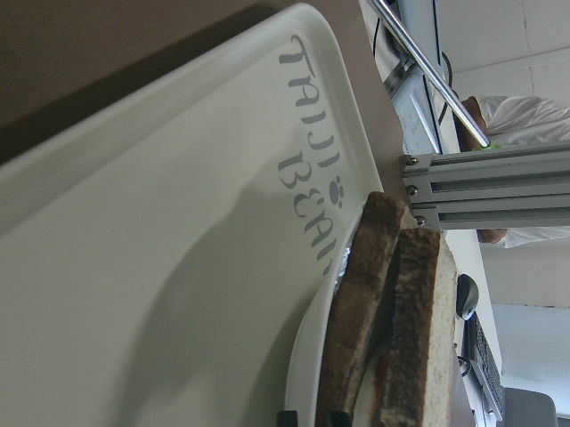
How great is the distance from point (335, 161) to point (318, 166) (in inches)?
0.86

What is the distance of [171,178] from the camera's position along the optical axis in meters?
0.150

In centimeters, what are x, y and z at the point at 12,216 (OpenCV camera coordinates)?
(-7.0, 0.0, 10.6)

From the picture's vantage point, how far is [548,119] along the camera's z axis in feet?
3.782

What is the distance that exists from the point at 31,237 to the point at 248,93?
114 millimetres

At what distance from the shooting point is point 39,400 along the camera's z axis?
10.9cm

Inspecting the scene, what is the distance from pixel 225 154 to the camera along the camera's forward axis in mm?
175

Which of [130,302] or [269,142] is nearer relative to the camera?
[130,302]

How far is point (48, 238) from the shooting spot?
0.371ft

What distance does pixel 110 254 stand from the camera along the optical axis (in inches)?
5.07

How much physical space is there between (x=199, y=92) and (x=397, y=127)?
0.237 metres

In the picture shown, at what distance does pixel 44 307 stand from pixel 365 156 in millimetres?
215

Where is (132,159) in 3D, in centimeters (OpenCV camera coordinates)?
(-5.1, -1.9, 13.7)

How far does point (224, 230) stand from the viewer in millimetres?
172

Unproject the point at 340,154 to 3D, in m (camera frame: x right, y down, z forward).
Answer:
(0.035, -0.040, 0.266)

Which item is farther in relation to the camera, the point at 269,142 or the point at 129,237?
the point at 269,142

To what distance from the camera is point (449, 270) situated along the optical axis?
0.636 feet

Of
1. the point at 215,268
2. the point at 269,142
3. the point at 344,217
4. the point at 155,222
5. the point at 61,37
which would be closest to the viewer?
the point at 61,37

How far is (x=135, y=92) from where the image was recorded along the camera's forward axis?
0.434ft

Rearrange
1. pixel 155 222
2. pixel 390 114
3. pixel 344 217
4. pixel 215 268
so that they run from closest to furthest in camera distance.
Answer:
pixel 155 222 → pixel 215 268 → pixel 344 217 → pixel 390 114

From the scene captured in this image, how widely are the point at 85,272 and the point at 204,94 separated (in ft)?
0.273

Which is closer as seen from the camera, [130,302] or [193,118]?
[130,302]

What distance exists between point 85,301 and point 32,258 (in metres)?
0.020
